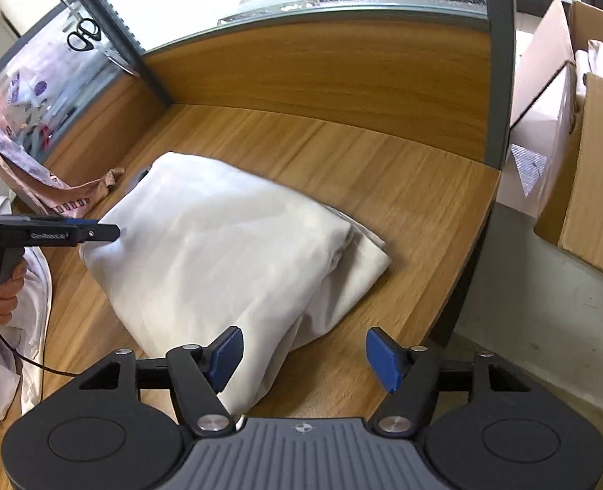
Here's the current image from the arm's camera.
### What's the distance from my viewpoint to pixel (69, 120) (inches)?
16.7 inches

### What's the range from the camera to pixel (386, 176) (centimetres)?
26.6 centimetres

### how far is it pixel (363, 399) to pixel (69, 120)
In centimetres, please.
62.9 centimetres

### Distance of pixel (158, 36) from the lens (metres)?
0.386 metres

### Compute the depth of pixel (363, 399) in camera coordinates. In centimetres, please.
18.6 centimetres

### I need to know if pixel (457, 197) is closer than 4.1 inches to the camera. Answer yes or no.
No

